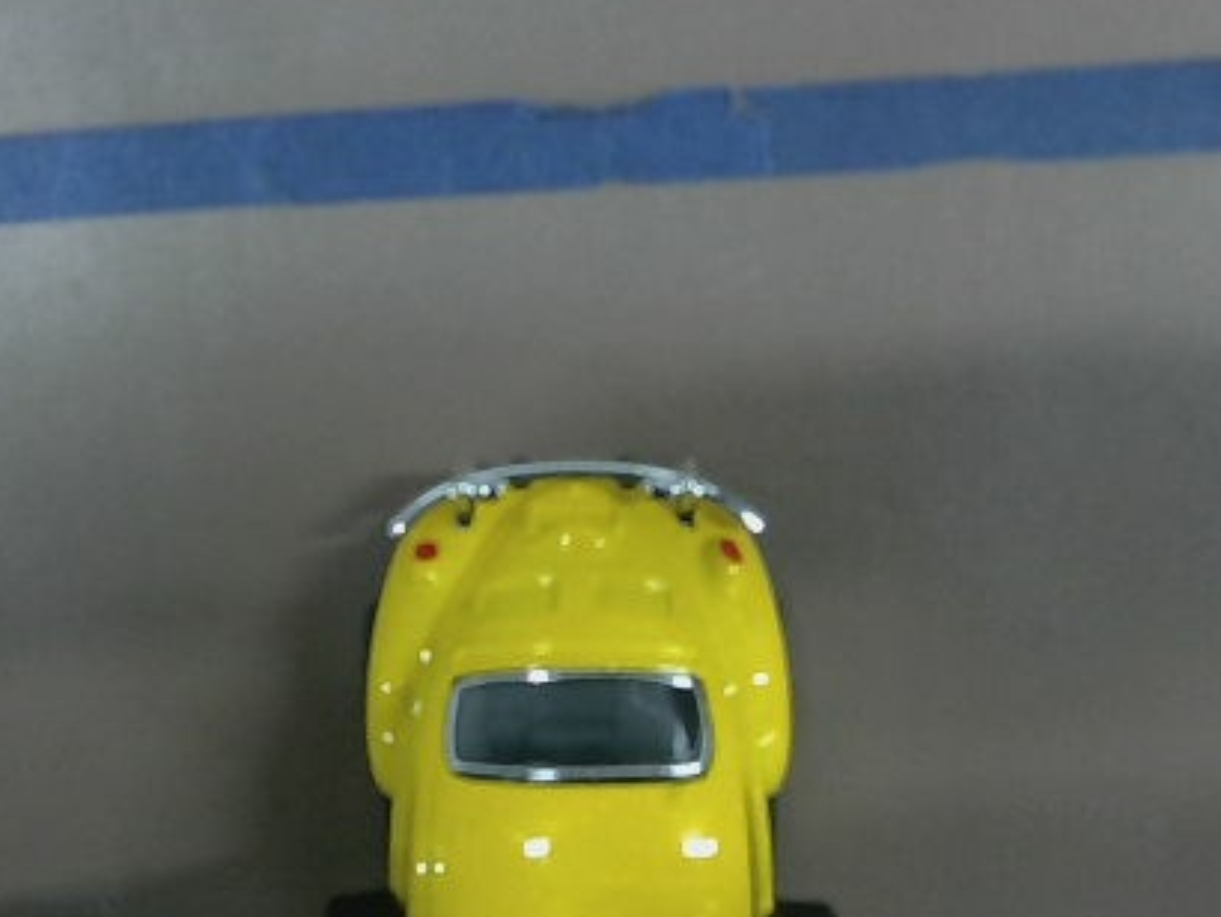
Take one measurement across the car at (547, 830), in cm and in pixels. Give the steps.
Actual size ≈ 3.9 cm
Opposite edges: (391, 830), (769, 830)
Apparent size = 769 - 391 = 378 px
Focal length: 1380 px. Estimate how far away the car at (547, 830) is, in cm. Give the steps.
Depth = focal length · actual size / apparent size = 1380 · 3.9 / 378 = 14.2 cm
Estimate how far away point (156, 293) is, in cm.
16.7
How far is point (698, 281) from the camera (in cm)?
16.2
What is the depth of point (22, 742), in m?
0.178
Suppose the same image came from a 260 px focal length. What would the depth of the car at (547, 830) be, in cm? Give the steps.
Depth = focal length · actual size / apparent size = 260 · 3.9 / 378 = 2.7 cm
